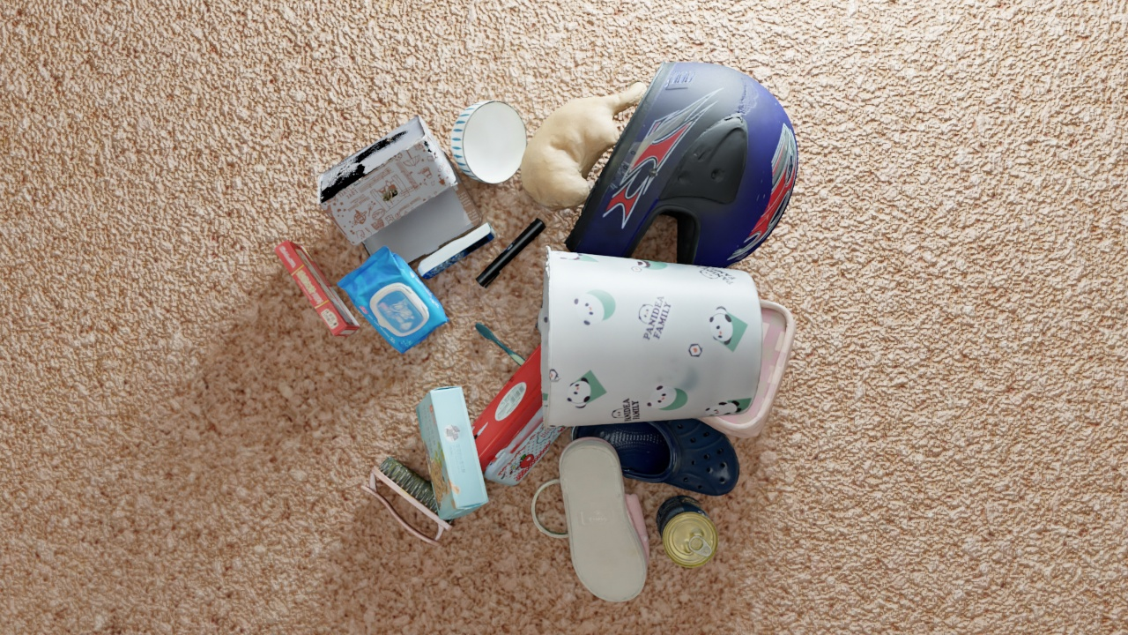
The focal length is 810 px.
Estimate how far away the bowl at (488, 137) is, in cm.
117.1
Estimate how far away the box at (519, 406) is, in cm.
117.3
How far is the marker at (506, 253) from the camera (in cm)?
120.0
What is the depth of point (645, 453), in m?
1.099
